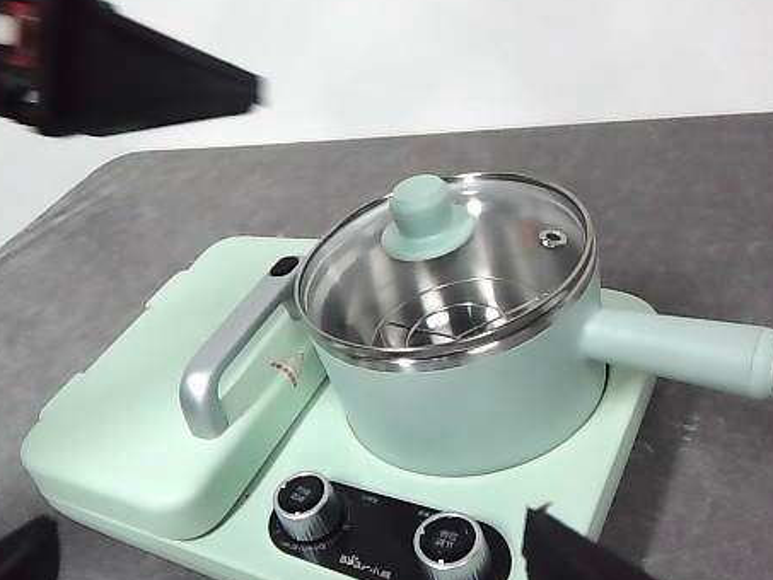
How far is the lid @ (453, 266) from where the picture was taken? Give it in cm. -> I'd estimate 38.9 centimetres.
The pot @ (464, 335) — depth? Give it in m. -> The camera is 0.371 metres from the pot @ (464, 335).
